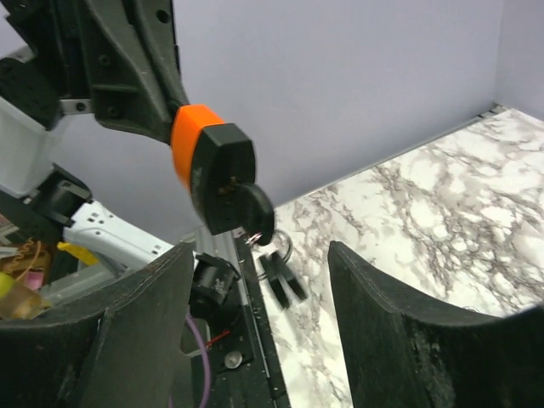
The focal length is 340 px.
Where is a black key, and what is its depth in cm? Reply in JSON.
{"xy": [253, 208], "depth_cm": 12.4}
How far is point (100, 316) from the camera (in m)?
0.071
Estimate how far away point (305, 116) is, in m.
0.742
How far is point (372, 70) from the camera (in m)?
0.719
